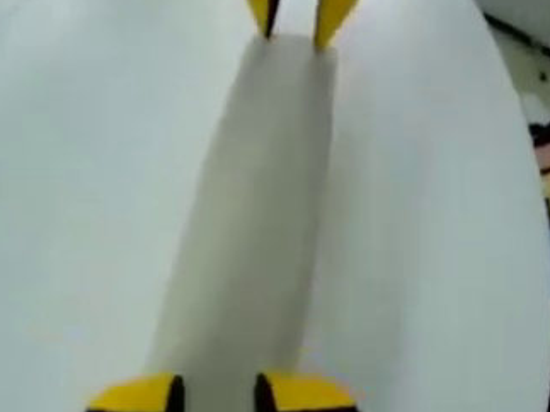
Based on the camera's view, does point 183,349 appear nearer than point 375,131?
Yes

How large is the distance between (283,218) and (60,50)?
10.26 inches

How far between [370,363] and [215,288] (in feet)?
0.275

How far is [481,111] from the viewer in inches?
9.82

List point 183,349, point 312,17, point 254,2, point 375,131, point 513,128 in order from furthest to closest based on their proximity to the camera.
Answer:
1. point 312,17
2. point 513,128
3. point 375,131
4. point 254,2
5. point 183,349

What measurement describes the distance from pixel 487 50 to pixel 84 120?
386mm

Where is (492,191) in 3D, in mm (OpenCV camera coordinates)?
(149, -11, 210)

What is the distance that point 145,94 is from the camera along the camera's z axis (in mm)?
225

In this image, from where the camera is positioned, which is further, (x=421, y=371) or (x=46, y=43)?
(x=46, y=43)

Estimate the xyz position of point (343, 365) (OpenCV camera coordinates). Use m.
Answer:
(0.033, 0.073, 0.152)

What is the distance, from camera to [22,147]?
0.645ft

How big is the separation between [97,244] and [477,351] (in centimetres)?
21.2

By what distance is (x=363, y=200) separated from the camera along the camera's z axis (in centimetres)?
19.6

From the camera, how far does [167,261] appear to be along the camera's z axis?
0.554 feet

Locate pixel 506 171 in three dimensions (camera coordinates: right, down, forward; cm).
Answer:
(17.2, -2.7, 22.1)

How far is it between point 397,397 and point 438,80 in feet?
0.775

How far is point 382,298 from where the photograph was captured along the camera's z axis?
6.66 inches

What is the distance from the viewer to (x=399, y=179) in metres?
0.206

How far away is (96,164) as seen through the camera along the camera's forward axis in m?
0.193

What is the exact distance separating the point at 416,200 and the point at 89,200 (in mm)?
189

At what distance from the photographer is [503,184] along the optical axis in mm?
214

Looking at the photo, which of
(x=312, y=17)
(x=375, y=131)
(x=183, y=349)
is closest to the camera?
(x=183, y=349)
